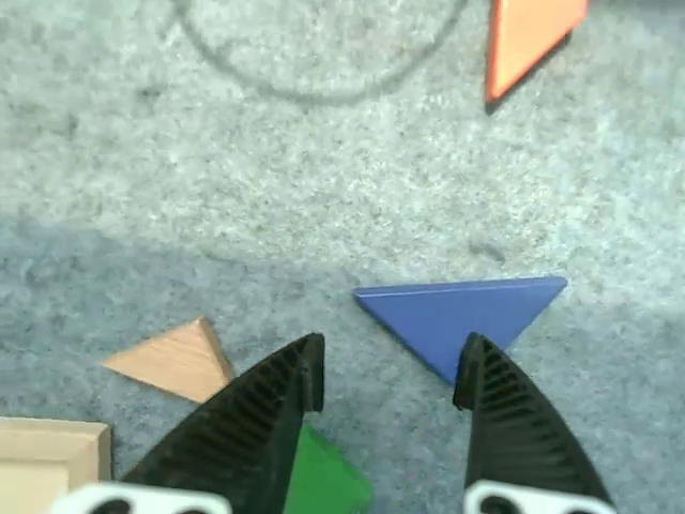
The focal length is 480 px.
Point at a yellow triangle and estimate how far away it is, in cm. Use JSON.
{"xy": [182, 361], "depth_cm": 14.8}
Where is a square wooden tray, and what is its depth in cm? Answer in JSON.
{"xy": [50, 457], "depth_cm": 15.7}
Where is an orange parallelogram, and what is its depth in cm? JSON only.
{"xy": [527, 27], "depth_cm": 13.9}
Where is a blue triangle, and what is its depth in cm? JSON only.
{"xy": [434, 316], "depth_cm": 14.8}
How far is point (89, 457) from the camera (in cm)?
15.1
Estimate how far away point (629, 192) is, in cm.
15.5
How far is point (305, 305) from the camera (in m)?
0.156
